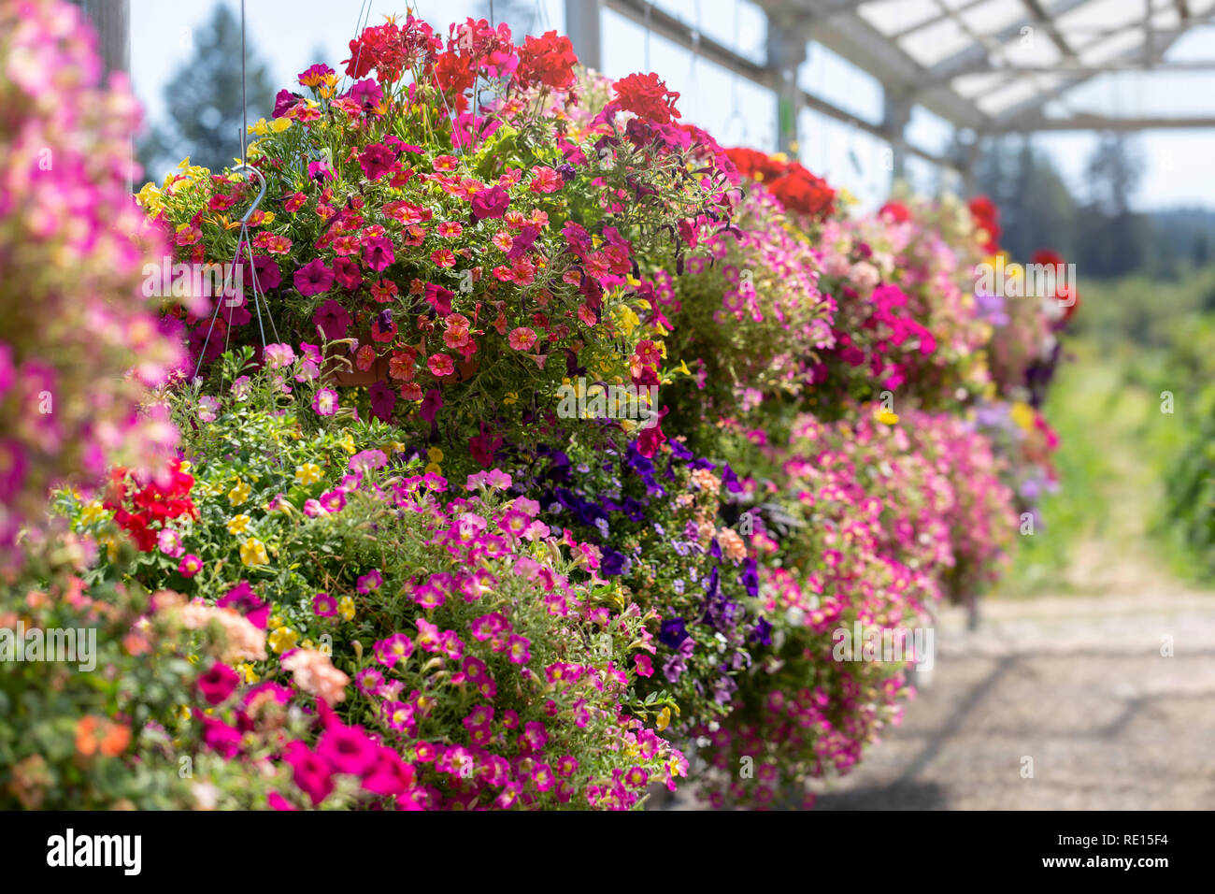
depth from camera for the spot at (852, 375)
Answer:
11.4 feet
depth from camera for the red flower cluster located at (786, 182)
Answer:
11.1 feet
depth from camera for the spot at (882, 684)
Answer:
11.0 feet
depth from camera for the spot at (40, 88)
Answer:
6.1 feet
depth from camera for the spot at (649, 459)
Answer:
9.2 feet
